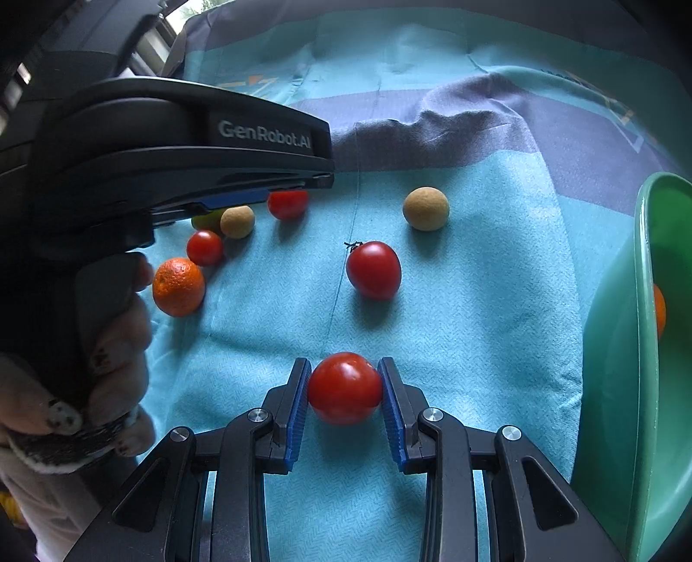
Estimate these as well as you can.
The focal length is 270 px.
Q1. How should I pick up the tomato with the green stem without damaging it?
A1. Grip it gently around its sides with light pressure so the skin doesn't split.

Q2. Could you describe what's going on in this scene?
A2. A gripper is holding a round red item above a teal cloth with darker bands, where several other small round items in red, orange and tan are scattered. A hand on the left holds a second black device labelled GenRobot.AI. On the right is part of a green container with something orange inside.

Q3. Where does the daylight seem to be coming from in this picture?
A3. A window at the top left

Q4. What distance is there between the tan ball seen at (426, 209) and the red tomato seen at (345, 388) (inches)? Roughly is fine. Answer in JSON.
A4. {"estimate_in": 4}

